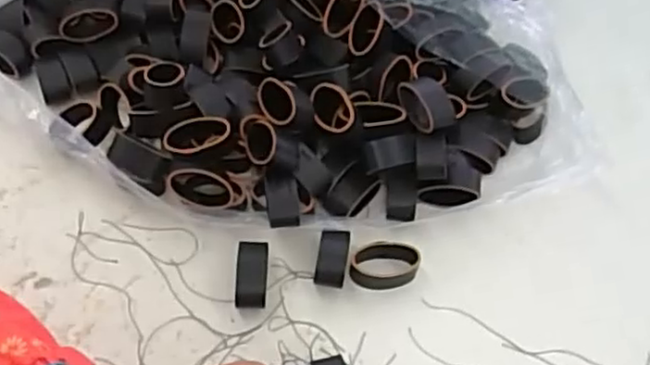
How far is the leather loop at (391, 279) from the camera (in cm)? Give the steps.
Edge pixels: (349, 265), (419, 265)
Real size: about 4.2 cm
Size in the image = 419 - 349 = 70 px
Focal length: about 700 px
Depth = focal length * real size / size in the image = 700 * 4.2 / 70 = 42.0 cm
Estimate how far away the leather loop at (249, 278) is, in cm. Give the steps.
Edge pixels: (253, 241), (250, 308)
Real size: about 3.8 cm
Size in the image = sqrt((253 - 250)^2 + (308 - 241)^2) = 67 px
Depth = focal length * real size / size in the image = 700 * 3.8 / 67 = 39.7 cm
